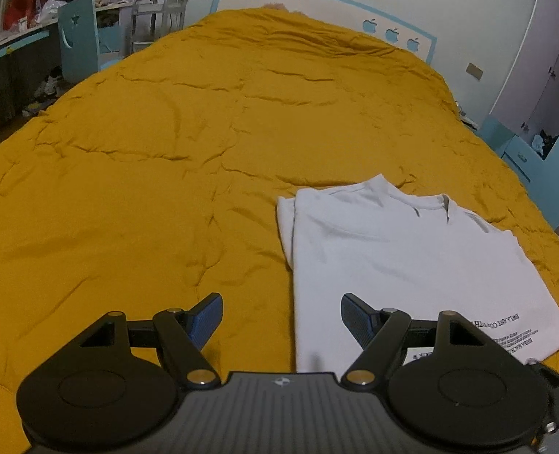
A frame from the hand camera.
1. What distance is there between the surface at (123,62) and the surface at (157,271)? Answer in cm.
73.1
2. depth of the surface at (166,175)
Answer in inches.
12.5
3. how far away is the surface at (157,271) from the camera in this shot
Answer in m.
0.213
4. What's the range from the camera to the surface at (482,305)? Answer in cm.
28.2
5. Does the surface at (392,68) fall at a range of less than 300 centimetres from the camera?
Yes
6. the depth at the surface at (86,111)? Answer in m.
0.367
